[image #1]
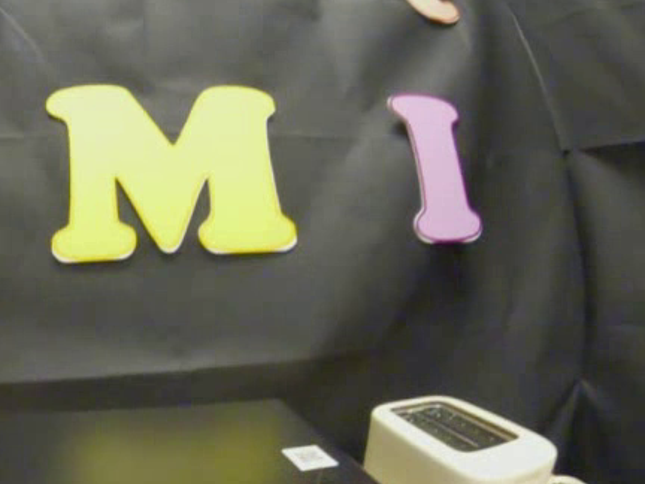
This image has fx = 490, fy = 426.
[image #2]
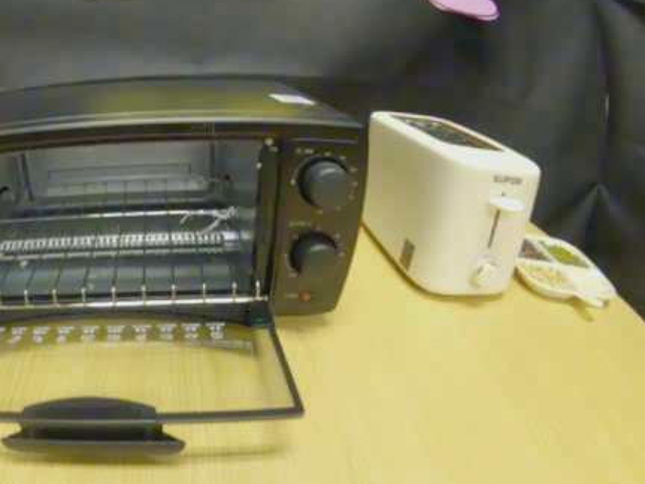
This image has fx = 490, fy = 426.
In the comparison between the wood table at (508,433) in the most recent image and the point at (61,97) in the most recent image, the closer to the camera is the wood table at (508,433) in the most recent image.
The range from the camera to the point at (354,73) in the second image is 742 millimeters.
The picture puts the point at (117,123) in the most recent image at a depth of 288 millimeters.
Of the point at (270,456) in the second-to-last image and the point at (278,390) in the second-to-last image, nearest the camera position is the point at (270,456) in the second-to-last image.
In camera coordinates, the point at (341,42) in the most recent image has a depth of 717 millimeters.
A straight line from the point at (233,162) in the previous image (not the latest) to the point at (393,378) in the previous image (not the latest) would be 446 millimeters long.
